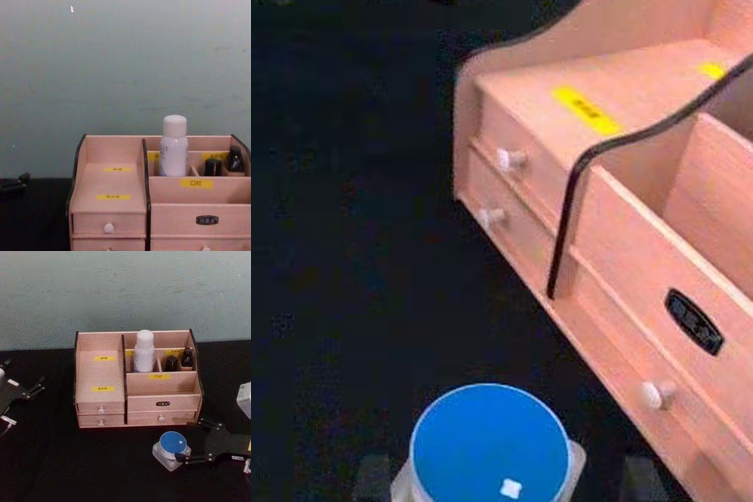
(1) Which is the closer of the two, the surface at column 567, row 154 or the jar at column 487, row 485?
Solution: jar at column 487, row 485
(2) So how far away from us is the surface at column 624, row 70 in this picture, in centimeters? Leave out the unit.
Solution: 35.3
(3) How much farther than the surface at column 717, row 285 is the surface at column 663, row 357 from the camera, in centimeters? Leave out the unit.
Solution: 4.3
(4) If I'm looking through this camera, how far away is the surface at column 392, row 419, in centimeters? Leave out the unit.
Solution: 26.0
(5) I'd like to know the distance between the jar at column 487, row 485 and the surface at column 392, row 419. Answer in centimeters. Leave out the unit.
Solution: 9.1
